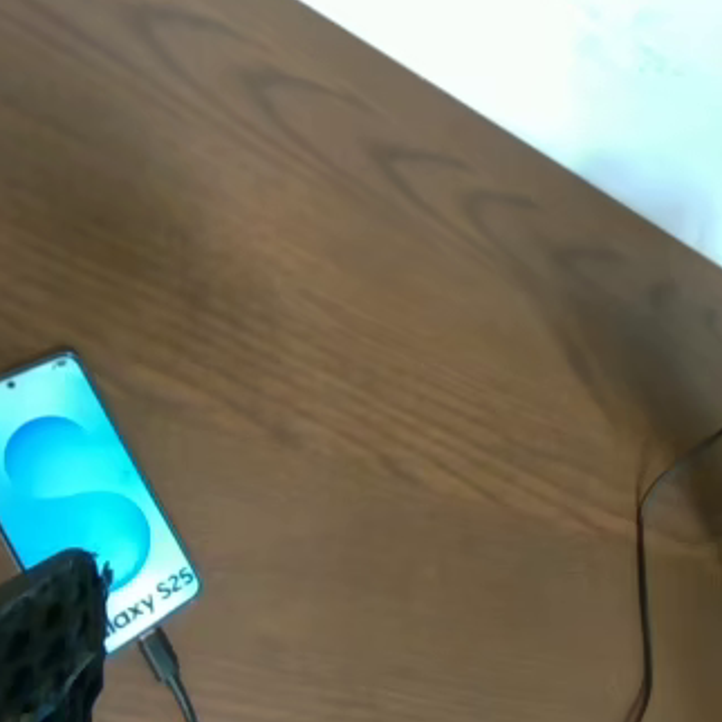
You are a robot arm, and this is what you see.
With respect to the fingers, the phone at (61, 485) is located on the left.
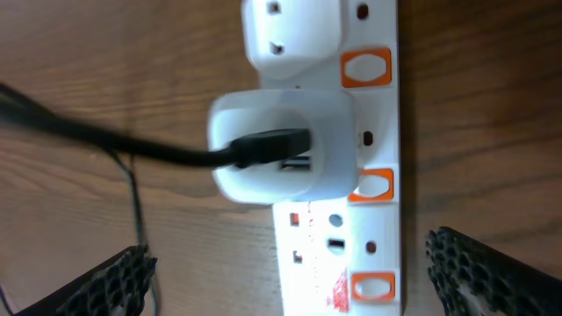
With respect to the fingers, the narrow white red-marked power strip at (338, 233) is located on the right.
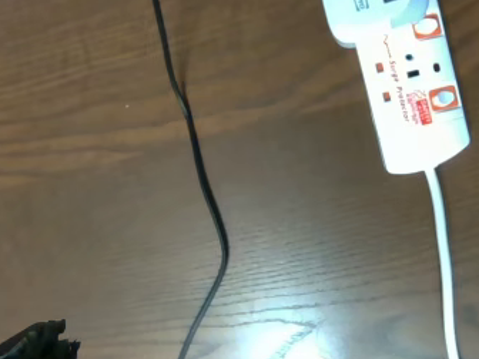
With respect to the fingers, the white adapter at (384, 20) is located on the right.
